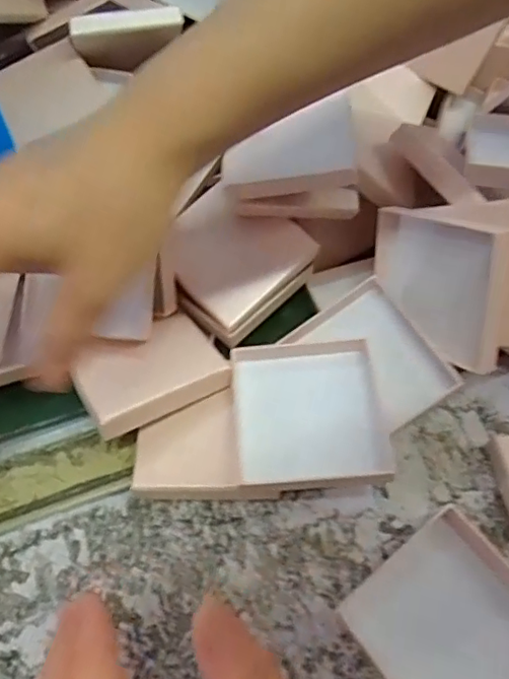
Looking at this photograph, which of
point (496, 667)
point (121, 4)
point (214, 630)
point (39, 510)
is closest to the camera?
point (214, 630)

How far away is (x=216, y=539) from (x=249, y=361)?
0.306 ft

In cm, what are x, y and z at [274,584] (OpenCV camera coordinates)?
(0.8, 11.4, 30.1)

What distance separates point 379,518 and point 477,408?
86 mm

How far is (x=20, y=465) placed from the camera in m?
0.33

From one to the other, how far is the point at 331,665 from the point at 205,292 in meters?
0.19

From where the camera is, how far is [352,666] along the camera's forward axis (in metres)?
0.29

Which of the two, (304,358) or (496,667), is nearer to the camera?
(496,667)

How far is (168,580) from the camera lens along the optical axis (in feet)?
0.98

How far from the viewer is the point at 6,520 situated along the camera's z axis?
0.31 meters

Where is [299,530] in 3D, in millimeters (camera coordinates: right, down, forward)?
(22, 93, 313)

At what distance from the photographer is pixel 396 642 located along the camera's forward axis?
283mm

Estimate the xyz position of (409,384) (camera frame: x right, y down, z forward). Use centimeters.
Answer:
(8.3, 2.2, 33.1)

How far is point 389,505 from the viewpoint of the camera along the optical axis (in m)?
0.32

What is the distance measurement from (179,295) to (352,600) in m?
0.18

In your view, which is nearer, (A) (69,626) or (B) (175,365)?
(A) (69,626)

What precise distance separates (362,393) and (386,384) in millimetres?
14

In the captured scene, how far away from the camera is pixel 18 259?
19.5 centimetres

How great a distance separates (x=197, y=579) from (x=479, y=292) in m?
0.20

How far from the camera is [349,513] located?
0.32 m

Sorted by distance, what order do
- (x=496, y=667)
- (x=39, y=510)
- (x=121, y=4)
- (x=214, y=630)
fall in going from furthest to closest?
(x=121, y=4)
(x=39, y=510)
(x=496, y=667)
(x=214, y=630)

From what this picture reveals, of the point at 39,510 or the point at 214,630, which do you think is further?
the point at 39,510

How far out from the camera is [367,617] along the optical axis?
0.939 ft
